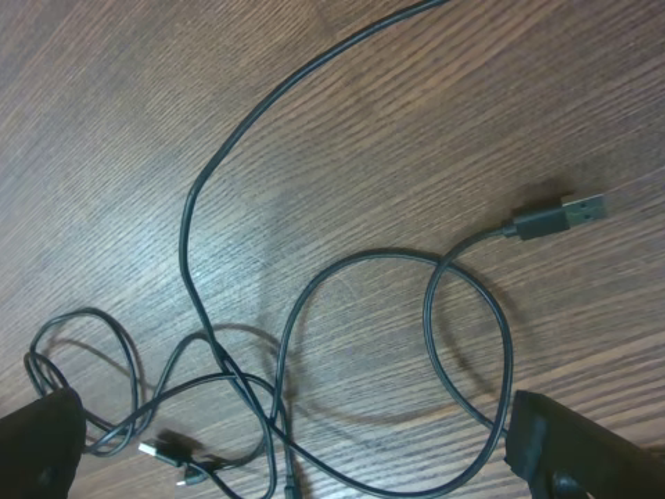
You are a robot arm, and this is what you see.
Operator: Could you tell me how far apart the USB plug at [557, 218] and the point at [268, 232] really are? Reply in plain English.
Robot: The USB plug at [557, 218] and the point at [268, 232] sit about 12.4 centimetres from each other.
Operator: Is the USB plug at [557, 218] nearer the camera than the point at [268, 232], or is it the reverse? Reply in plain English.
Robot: Depth-wise, of the USB plug at [557, 218] and the point at [268, 232], the nearer is the USB plug at [557, 218].
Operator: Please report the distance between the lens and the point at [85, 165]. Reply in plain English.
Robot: From the look of it, the point at [85, 165] is 24.7 centimetres from the camera.
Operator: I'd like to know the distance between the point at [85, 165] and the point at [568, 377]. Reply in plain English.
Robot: The distance separating the point at [85, 165] and the point at [568, 377] is roughly 26.4 centimetres.
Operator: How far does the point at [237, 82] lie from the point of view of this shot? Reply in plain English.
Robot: From where the picture was taken, the point at [237, 82] is about 20.7 centimetres away.
